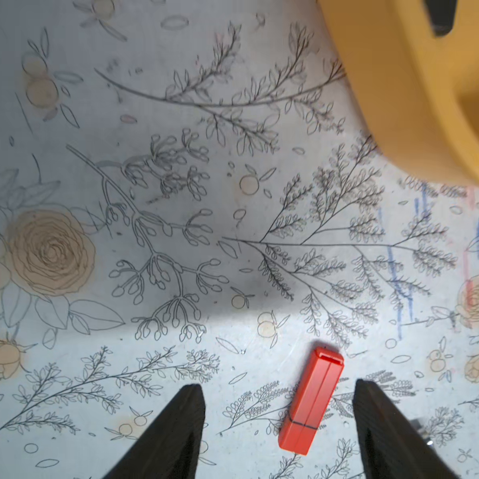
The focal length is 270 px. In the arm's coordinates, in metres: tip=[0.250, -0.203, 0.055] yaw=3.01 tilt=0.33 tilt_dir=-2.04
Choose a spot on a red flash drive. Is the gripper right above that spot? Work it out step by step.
Red flash drive: at (309, 402)
Where the gripper would land: (263, 329)
Gap right in the image ≈ 0.024 m
Gap up in the image ≈ -0.037 m
Image right, in the arm's axes = (cos(yaw), sin(yaw)) = (cos(3.01), sin(3.01)) = (-0.991, 0.131)
Image up, in the arm's axes = (-sin(yaw), cos(yaw)) = (-0.131, -0.991)
Move = gap right · image right + gap up · image up = 0.024 · (-0.991, 0.131) + (-0.037) · (-0.131, -0.991) = (-0.019, 0.040) m
New position = tip + move = (0.250, -0.203) + (-0.019, 0.040) = (0.231, -0.163) m
Length of the move = √((-0.019)² + 0.040²) = 0.044 m
Lined up (within 0.02 m)? 0.044 ≥ 0.02, so no
